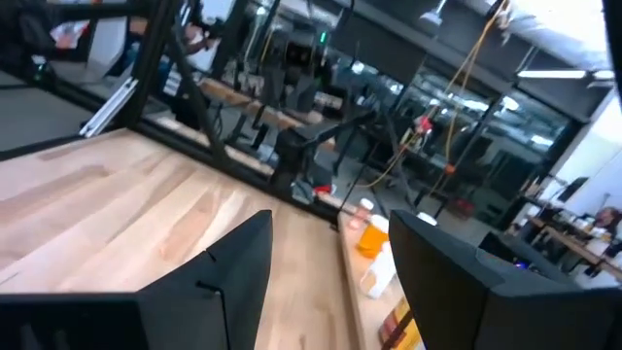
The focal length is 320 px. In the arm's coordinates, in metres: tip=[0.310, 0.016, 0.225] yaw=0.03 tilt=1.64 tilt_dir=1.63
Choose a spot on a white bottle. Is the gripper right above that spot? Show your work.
White bottle: pixel (379, 275)
Where the gripper would land: below the picture
Offset right in the picture: about 0.172 m
Offset up in the picture: about 0.282 m
Picture right, in the arm's axes = (cos(yaw), sin(yaw)) = (cos(0.03), sin(0.03)) = (1.000, 0.030)
Picture up, in the arm's axes = (-sin(yaw), cos(yaw)) = (-0.030, 1.000)
Move = offset right * picture right + offset up * picture up = 0.172 * (1.000, 0.030) + 0.282 * (-0.030, 1.000) = (0.164, 0.287) m
New position = tip + move = (0.310, 0.016) + (0.164, 0.287) = (0.474, 0.303) m
Length of the move = sqrt(0.164^2 + 0.287^2) = 0.331 m
Lined up (within 0.02 m)? 0.331 >= 0.02, so no
